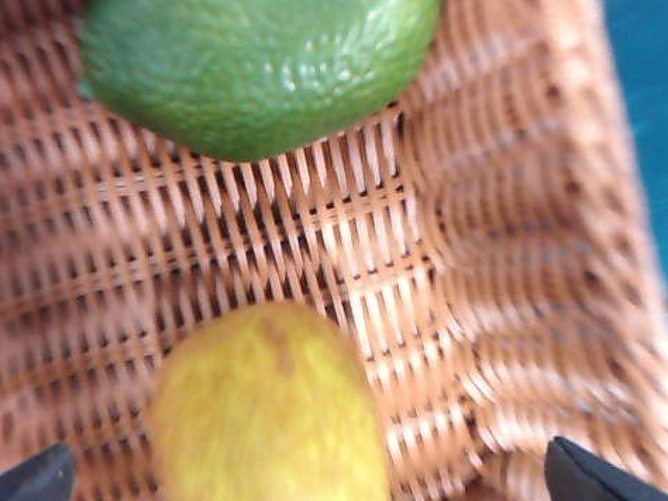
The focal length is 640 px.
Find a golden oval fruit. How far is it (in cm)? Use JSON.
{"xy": [269, 452], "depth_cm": 14.3}
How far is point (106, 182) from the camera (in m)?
0.178
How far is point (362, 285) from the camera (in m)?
0.186
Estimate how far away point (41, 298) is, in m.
0.179
